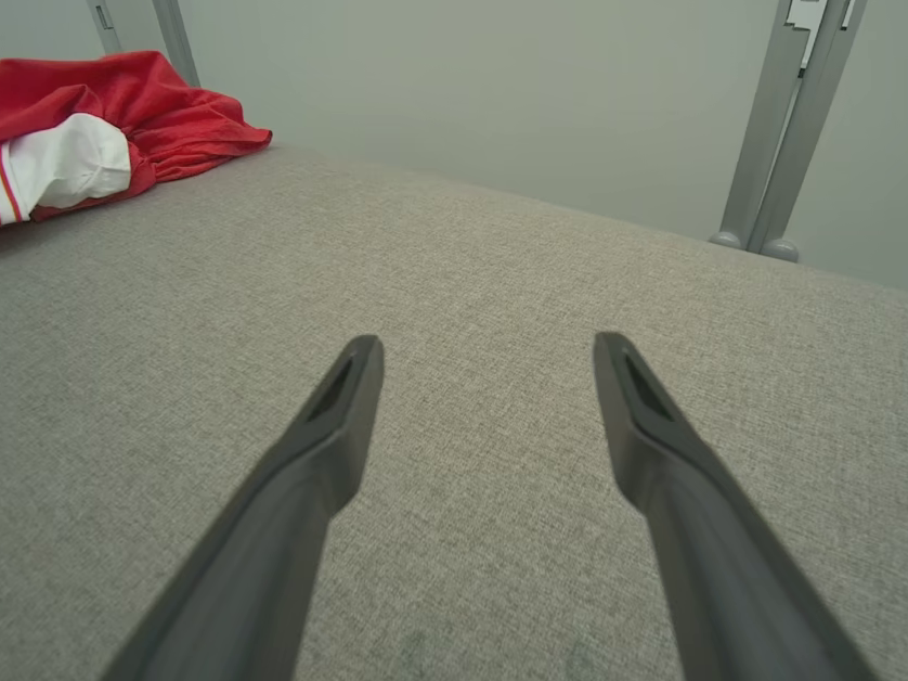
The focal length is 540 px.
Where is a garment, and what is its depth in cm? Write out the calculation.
Location: (72, 131)
Opposite edges: (29, 60), (77, 209)
Size in pixels = √((77 − 29)² + (209 − 60)²) = 157 px
Real size ≈ 11.7 cm
Distance = focal length × real size / size in pixels = 540 × 11.7 / 157 = 40.2 cm
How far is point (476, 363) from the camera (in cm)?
24.6
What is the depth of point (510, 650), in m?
0.151
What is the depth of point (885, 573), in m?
0.166
